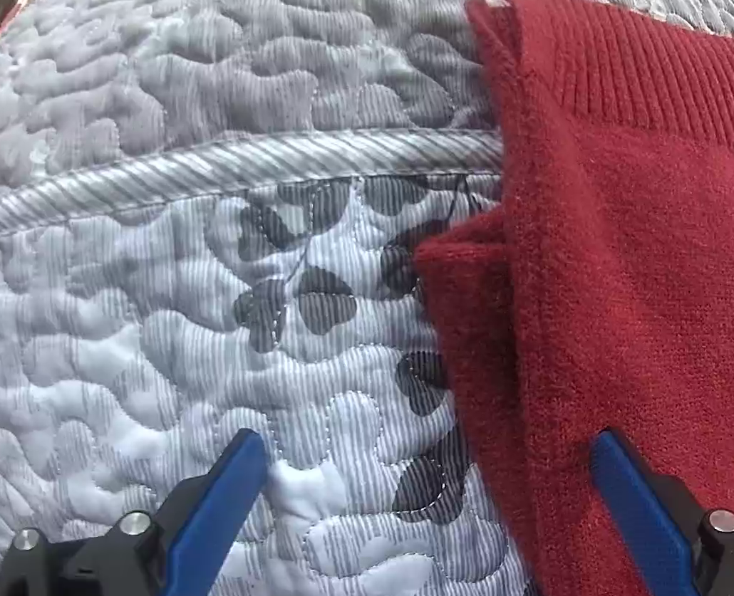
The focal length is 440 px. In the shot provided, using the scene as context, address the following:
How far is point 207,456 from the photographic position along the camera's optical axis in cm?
11.9

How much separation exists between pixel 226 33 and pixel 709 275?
19.0 cm

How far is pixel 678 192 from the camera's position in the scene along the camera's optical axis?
0.121 meters

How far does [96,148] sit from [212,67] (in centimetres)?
4.8

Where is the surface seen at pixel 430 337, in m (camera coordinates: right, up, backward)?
(0.019, -0.012, -0.131)

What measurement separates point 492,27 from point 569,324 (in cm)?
10.8

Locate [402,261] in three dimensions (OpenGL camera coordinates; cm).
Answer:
(1.1, 1.1, -13.2)

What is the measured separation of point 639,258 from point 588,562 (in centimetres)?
9.5

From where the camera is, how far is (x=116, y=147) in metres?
0.124

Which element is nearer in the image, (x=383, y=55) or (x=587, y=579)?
(x=587, y=579)

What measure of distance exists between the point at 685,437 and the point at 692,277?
0.179 ft

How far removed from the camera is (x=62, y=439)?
11.5 cm

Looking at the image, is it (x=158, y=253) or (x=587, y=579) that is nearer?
(x=587, y=579)

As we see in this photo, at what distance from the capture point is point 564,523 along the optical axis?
0.325 feet

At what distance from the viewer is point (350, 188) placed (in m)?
0.132

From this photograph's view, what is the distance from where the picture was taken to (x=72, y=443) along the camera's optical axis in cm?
11.6

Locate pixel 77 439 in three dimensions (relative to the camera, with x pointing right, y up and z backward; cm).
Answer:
(-9.8, -4.5, -11.6)

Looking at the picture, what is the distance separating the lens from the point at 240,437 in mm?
111

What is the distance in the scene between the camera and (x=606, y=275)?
113mm

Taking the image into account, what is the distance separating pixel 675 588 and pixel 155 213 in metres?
0.163
